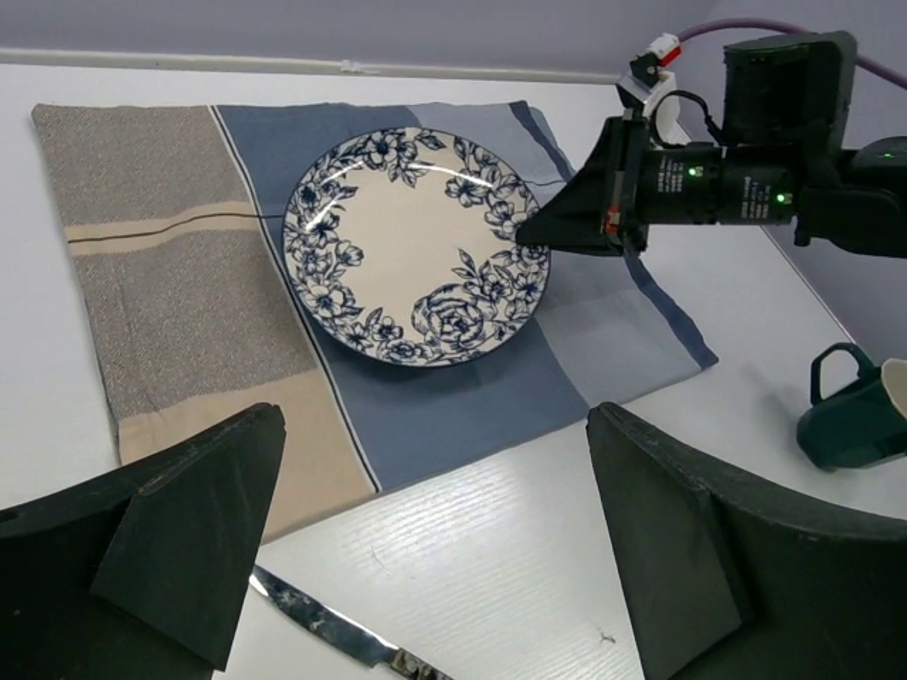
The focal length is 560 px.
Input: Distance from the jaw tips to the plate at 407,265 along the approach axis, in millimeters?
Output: 262 mm
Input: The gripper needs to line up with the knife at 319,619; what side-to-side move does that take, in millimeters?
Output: 81 mm left
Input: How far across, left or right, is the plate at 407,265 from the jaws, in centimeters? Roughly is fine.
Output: 3 cm left
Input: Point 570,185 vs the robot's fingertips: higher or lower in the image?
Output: higher
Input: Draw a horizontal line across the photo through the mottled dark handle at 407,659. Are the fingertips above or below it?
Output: above
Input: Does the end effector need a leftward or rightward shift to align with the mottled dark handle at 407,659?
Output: left
